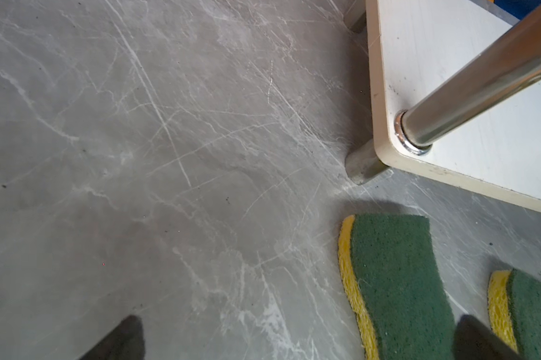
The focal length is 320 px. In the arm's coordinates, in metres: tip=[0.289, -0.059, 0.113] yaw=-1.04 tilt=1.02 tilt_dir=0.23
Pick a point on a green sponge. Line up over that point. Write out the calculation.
Green sponge: at (390, 275)
Going straight down, the gripper lands at: (215, 337)
Error right in the picture ≈ 0.104 m
Error up in the picture ≈ 0.032 m
Picture right, in the arm's axes = (cos(yaw), sin(yaw)) = (cos(-1.04), sin(-1.04)) = (0.506, -0.862)
Picture up, in the arm's axes = (-sin(yaw), cos(yaw)) = (0.862, 0.506)
Move = error right × picture right + error up × picture up = 0.104 × (0.506, -0.862) + 0.032 × (0.862, 0.506) = (0.080, -0.073) m
New position = tip + move = (0.289, -0.059) + (0.080, -0.073) = (0.369, -0.132) m
Distance to move = √(0.080² + (-0.073)²) = 0.108 m
Lined up before moving (within 0.02 m)? 0.108 ≥ 0.02, so no
